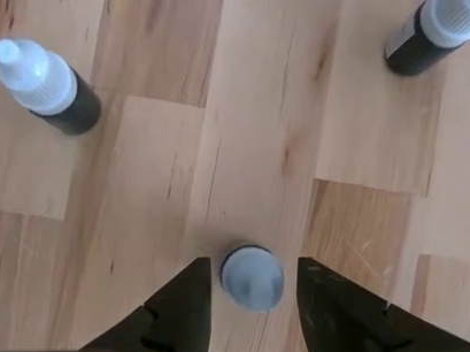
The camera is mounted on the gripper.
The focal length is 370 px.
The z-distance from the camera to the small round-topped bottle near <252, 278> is 4 in.
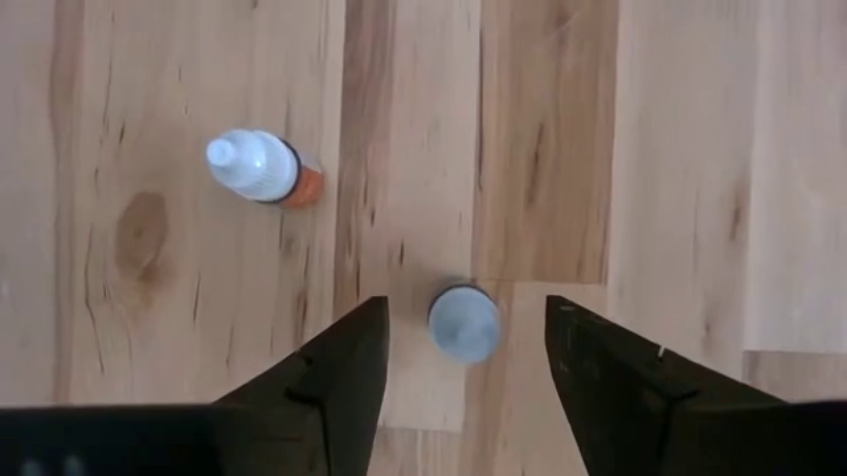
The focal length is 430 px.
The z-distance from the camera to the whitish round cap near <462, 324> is 4 in.
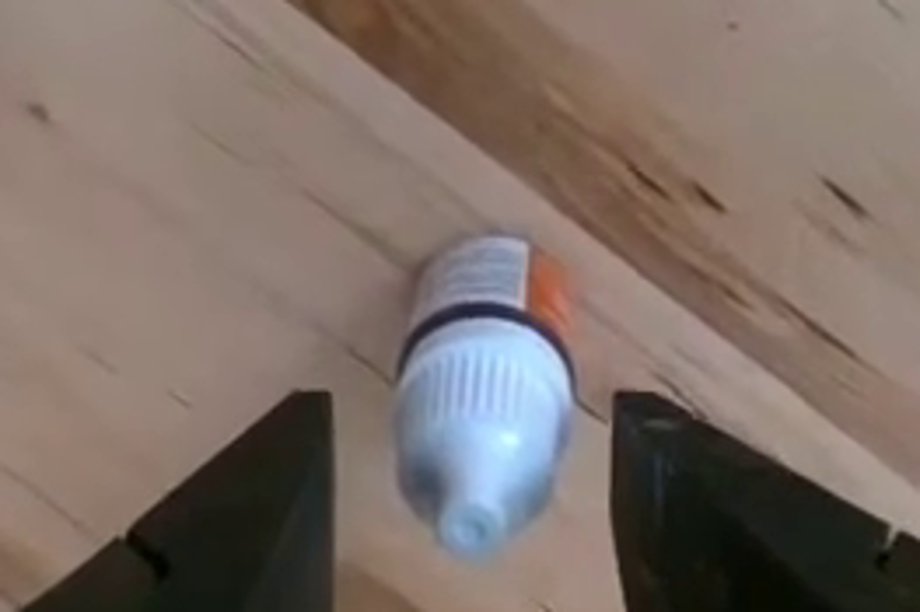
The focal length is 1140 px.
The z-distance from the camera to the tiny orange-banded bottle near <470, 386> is 4 in.
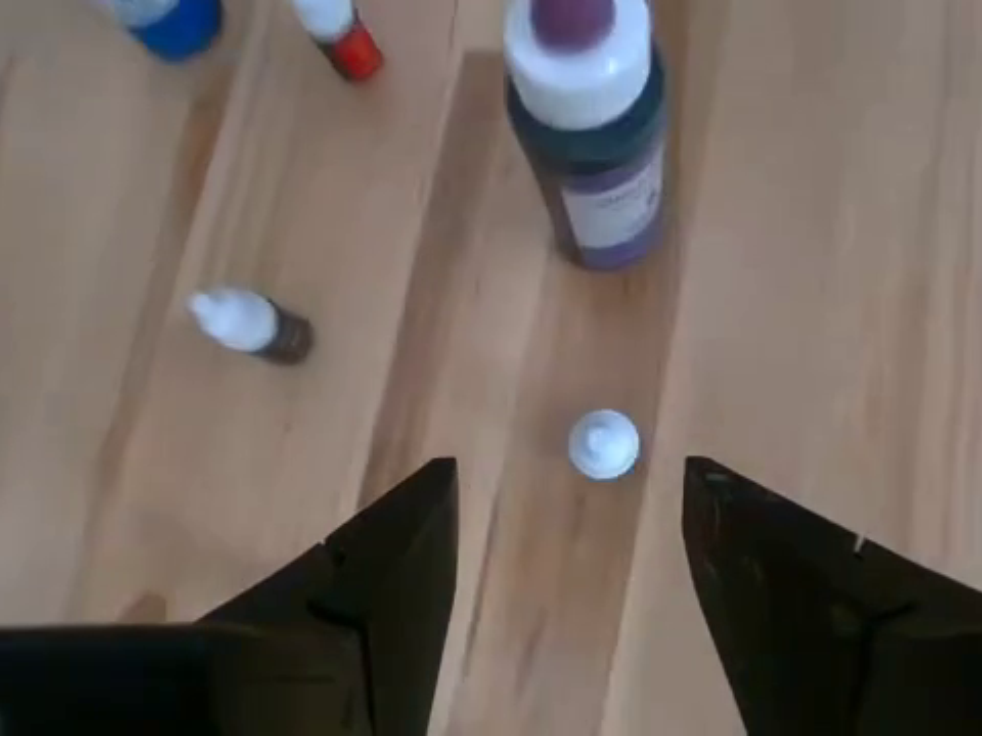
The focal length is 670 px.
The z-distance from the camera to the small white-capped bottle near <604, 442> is 6 in.
